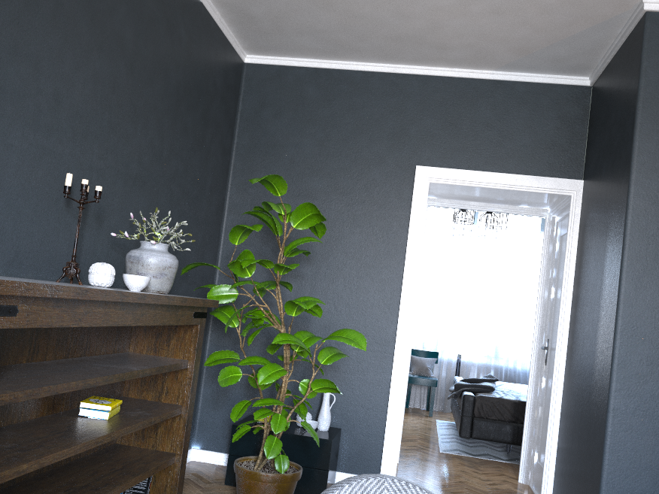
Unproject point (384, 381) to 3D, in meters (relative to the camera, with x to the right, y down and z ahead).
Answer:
(0.39, 0.94, 4.64)

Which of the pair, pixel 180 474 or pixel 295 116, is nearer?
pixel 180 474

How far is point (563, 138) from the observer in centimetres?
465

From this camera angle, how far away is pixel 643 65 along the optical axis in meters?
3.51

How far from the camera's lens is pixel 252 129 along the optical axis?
4974mm

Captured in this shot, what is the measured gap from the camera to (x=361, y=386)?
4.66 m

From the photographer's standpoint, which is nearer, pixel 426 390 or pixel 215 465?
pixel 215 465

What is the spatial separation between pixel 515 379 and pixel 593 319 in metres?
5.20

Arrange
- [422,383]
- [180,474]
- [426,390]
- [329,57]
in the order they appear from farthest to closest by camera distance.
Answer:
1. [426,390]
2. [422,383]
3. [329,57]
4. [180,474]

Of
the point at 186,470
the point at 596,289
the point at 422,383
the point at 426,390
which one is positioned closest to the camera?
the point at 596,289

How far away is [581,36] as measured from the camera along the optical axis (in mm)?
4042

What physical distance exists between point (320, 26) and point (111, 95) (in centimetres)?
173

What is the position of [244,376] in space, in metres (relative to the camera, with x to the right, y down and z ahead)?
(-0.62, 0.93, 4.78)

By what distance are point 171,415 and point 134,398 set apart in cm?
33

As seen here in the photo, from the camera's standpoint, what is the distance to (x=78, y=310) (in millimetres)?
2175

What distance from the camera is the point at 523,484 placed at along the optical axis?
527 centimetres

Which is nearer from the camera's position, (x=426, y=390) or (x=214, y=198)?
(x=214, y=198)

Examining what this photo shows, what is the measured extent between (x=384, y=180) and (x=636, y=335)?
2053 mm

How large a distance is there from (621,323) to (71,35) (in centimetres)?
290

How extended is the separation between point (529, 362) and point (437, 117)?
16.7ft

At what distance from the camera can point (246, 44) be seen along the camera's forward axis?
4.82 m

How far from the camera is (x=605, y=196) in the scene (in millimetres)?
3929

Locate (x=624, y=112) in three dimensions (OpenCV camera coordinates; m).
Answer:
(1.64, -0.75, 3.74)
